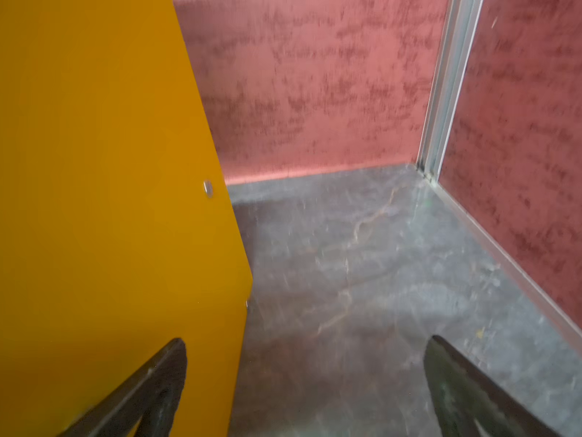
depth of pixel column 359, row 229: 13in.
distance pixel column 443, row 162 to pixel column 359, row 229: 10in.
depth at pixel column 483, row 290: 10in.
